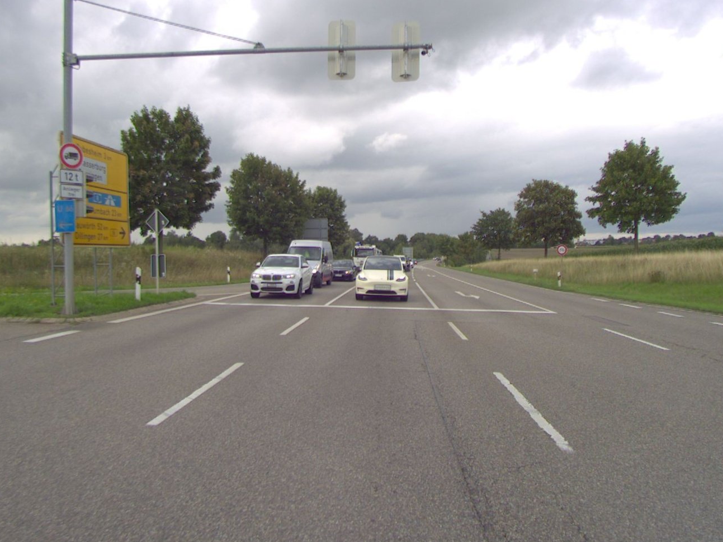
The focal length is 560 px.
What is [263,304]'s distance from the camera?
17248 mm

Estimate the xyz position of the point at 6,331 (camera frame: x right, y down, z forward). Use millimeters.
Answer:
(-6715, 1104, 10119)

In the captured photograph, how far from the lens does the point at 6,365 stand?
701cm

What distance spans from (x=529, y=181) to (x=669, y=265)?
38.1 m

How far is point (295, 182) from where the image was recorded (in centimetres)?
5455

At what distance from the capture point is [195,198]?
3733 cm

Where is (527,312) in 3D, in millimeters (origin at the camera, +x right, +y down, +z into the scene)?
(4751, 1134, 16360)

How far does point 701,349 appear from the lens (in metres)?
9.99

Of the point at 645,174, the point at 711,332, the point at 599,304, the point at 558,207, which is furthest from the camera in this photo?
the point at 558,207

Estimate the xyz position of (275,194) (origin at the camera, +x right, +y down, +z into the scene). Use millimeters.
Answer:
(-8241, -6969, 52191)

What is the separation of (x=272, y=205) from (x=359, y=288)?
110ft

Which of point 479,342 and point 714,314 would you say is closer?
point 479,342

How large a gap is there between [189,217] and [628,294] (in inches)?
1026

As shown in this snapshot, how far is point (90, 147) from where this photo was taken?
14789 mm

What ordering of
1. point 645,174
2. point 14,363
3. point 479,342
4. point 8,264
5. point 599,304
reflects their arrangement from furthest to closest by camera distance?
point 645,174 → point 8,264 → point 599,304 → point 479,342 → point 14,363

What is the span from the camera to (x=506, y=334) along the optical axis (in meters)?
11.2

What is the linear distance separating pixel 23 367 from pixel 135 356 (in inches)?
57.4

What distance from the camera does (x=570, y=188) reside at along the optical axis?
67.1 meters

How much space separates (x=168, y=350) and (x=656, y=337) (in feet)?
30.8

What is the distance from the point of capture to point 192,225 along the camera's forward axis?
38.2 meters

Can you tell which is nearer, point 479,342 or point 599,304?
point 479,342

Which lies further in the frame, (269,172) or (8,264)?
(269,172)

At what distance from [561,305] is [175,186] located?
83.2 ft
